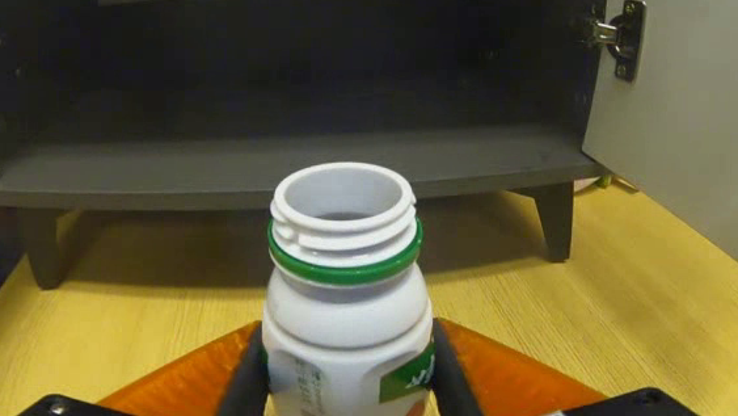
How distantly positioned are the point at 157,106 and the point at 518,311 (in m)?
0.380

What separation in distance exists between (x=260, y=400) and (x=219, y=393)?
0.078ft

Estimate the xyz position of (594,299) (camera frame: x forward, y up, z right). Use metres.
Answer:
(0.327, -0.101, 0.197)

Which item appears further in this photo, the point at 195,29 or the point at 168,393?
the point at 195,29

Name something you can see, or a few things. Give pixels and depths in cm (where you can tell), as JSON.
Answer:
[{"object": "wooden table", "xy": [640, 306], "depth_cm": 31.6}, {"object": "white bottle", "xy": [349, 365], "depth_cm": 11.0}, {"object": "dark bottom shelf", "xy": [287, 163]}]

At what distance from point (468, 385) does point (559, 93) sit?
0.979 feet

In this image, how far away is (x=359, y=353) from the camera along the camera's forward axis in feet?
0.359

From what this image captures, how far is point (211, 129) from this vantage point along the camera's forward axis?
12.50 inches

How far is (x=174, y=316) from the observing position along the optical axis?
295 mm

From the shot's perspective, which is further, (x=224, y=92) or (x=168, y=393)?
(x=224, y=92)

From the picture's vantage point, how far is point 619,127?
25.1cm

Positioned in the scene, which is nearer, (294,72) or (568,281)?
(568,281)

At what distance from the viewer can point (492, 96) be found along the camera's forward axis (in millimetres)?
394

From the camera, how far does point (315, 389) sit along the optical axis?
118 mm

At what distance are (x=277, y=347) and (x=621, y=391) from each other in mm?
273

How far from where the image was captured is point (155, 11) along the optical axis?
0.381 meters

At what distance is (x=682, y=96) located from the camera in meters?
0.189

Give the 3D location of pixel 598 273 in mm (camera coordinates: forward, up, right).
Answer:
(355, -81, 216)
